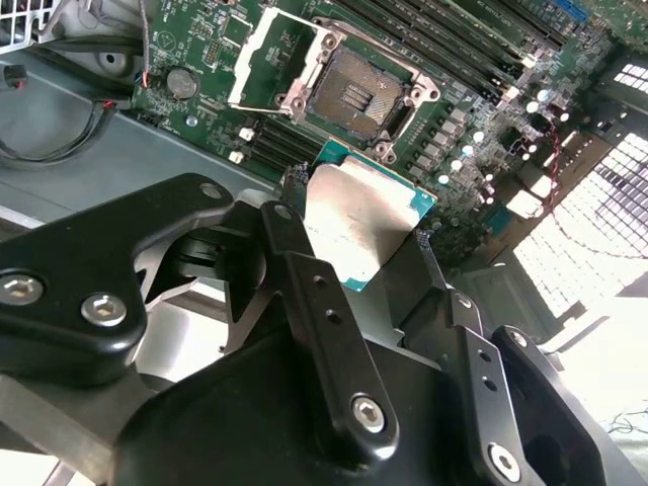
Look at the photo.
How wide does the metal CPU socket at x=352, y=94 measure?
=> 55 mm.
